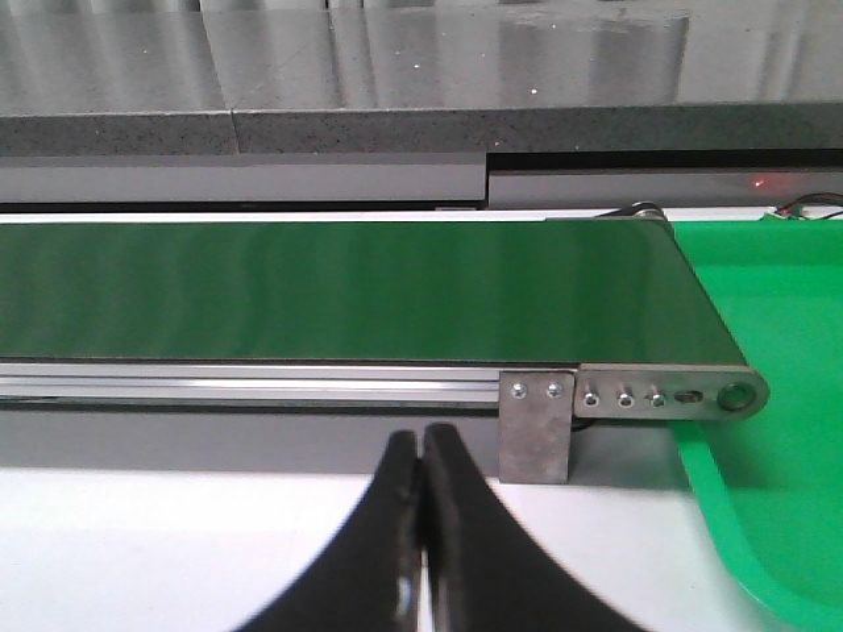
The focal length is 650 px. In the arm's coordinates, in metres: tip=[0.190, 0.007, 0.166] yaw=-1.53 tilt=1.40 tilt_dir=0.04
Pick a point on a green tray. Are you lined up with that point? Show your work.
Green tray: pixel (765, 473)
Where the gripper would land if it went straight down: below the image
Gap right in the image ≈ 0.162 m
Gap up in the image ≈ 0.148 m
Image right, in the arm's axes = (cos(yaw), sin(yaw)) = (cos(-1.53), sin(-1.53)) = (0.041, -0.999)
Image up, in the arm's axes = (-sin(yaw), cos(yaw)) = (0.999, 0.041)
Move = gap right · image right + gap up · image up = 0.162 · (0.041, -0.999) + 0.148 · (0.999, 0.041) = (0.154, -0.156) m
Target = tip + move = (0.190, 0.007) + (0.154, -0.156) = (0.344, -0.149) m
Length of the move = √(0.154² + (-0.156)²) = 0.219 m
Lined up (within 0.02 m)? 0.219 ≥ 0.02, so no
